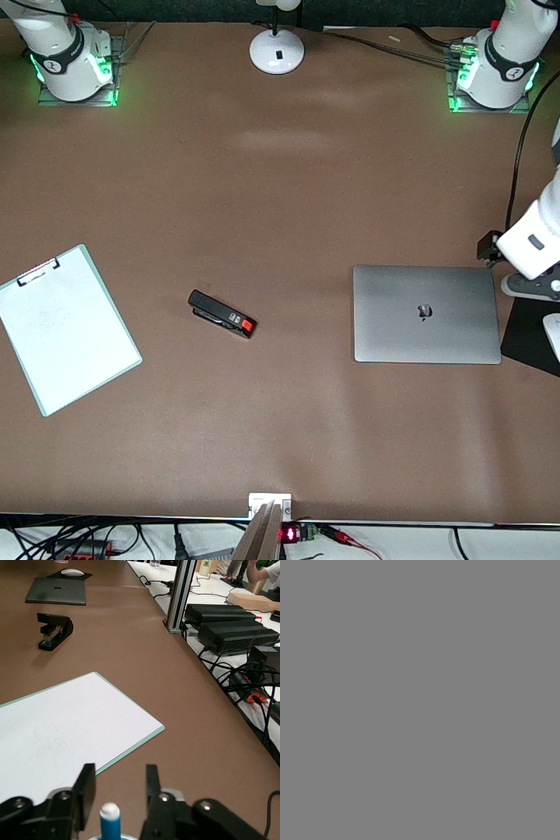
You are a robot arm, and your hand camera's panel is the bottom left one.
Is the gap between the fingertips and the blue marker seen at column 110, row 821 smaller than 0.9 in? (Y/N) N
